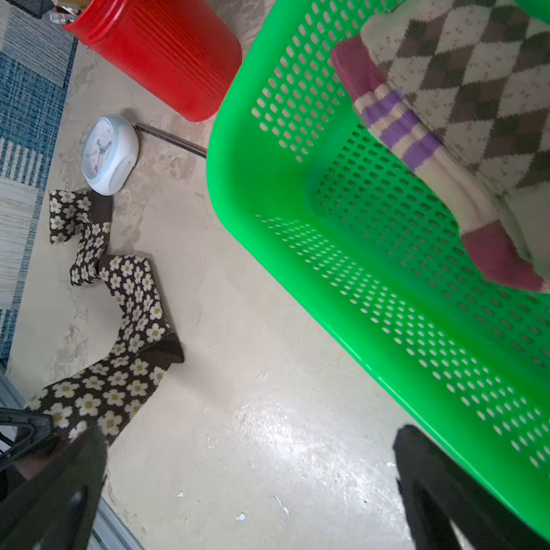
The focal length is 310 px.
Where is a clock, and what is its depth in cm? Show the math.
Location: (110, 153)
Edge pixels: (91, 187), (127, 121)
Apparent size = √((127 − 91)² + (187 − 121)²) = 75 px
Actual size ≈ 10.3 cm
Distance = focal length × actual size ÷ apparent size = 310 × 10.3 ÷ 75 = 42.6 cm
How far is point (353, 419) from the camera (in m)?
0.247
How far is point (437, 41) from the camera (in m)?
0.201
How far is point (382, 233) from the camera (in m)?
0.250
